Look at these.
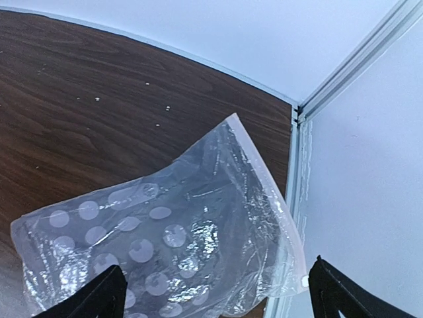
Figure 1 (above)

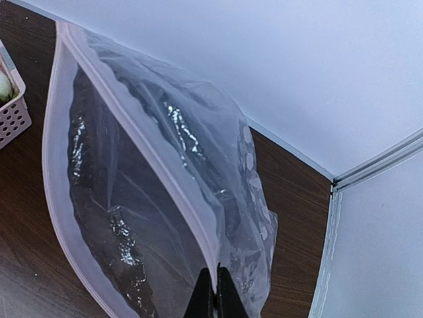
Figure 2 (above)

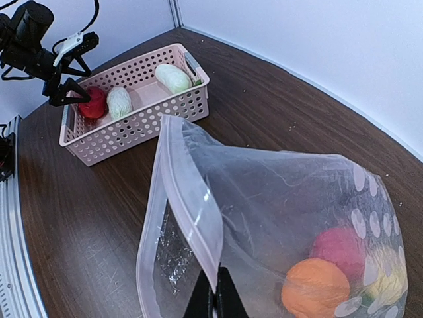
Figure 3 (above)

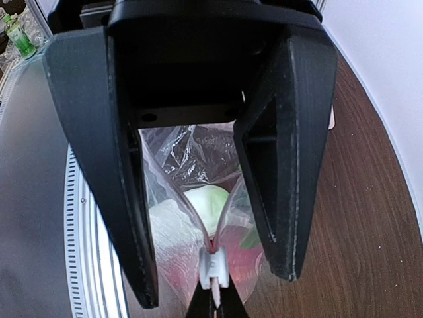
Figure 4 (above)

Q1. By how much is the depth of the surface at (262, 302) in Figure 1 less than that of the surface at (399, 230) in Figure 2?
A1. 2.1 inches

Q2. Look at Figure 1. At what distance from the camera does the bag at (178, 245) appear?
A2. 9.2 inches

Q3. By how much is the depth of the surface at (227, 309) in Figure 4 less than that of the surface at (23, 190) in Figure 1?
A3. 6.1 inches

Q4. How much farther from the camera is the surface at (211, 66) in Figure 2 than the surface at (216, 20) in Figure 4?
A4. 14.5 inches

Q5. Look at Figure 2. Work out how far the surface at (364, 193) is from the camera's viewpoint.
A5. 17.6 inches

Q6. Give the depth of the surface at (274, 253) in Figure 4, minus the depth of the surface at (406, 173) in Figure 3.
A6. -9.3 inches

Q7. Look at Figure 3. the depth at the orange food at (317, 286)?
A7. 9.4 inches

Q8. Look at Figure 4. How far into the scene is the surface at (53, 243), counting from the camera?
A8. 14.7 inches

